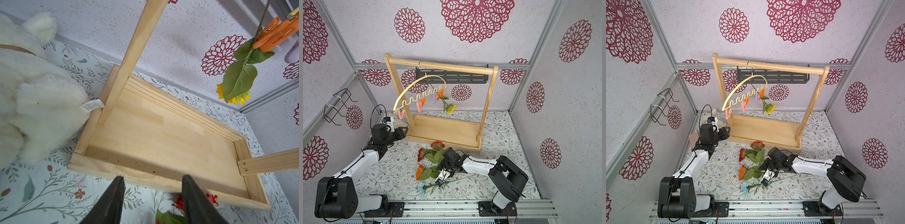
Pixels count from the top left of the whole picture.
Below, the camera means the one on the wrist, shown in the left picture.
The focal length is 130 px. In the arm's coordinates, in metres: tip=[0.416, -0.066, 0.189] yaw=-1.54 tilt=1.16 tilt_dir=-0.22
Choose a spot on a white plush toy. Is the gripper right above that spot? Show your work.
White plush toy: pixel (24, 97)
Spot straight below the gripper: (104, 195)
Offset right in the image ≈ -0.125 m
Offset up in the image ≈ 0.074 m
Image right, in the arm's axes = (cos(yaw), sin(yaw)) = (cos(-1.54), sin(-1.54)) = (0.031, -1.000)
Image up, in the arm's axes = (-sin(yaw), cos(yaw)) = (1.000, 0.031)
Move = offset right × image right + offset up × image up = -0.125 × (0.031, -1.000) + 0.074 × (1.000, 0.031) = (0.070, 0.127) m
New position = tip + move = (0.416, -0.066) + (0.070, 0.127) = (0.486, 0.061) m
Distance to move = √(0.070² + 0.127²) = 0.145 m
Lined up (within 0.02 m)? 0.145 ≥ 0.02, so no
